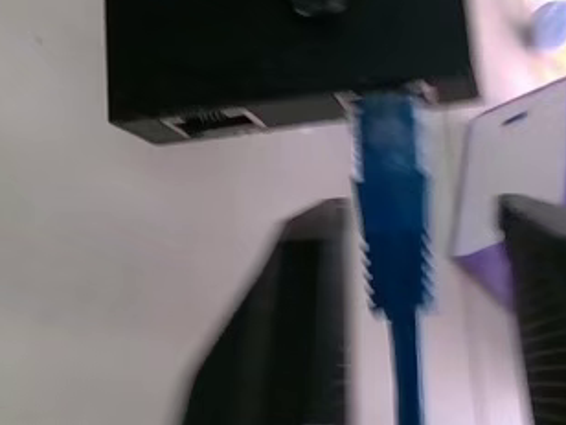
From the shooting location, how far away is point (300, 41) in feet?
0.360

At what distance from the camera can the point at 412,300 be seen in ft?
0.310

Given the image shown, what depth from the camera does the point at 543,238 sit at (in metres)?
0.082

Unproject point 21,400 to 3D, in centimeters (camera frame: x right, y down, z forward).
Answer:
(-6.1, 4.4, 17.7)

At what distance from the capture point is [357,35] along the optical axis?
0.337 feet

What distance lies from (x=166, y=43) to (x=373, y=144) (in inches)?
1.61

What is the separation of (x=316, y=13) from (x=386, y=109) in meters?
0.019

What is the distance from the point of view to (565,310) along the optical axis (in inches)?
2.85

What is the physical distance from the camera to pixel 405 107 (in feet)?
0.322

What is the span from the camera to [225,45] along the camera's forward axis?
0.115 metres

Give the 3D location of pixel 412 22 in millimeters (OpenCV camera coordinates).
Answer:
(18, -26, 99)

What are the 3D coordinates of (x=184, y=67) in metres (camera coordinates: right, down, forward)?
(-0.016, -0.023, 0.117)

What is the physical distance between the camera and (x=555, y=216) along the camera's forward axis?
92 mm

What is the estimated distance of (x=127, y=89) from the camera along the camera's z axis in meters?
0.120
